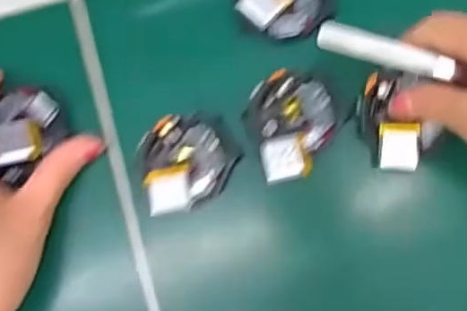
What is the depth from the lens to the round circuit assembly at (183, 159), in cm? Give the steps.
Edges: (138, 158), (239, 158)
Real span across the line of sight ≈ 5.5 cm
Apparent span = 239 − 138 = 101 px
Focal length ≈ 550 px
Depth = focal length × real span / apparent span = 550 × 5.5 / 101 = 30.0 cm
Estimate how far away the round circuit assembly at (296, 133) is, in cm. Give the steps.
Edges: (287, 69), (287, 182)
Real span across the line of sight ≈ 6.2 cm
Apparent span = 182 − 69 = 113 px
Depth = focal length × real span / apparent span = 550 × 6.2 / 113 = 30.2 cm
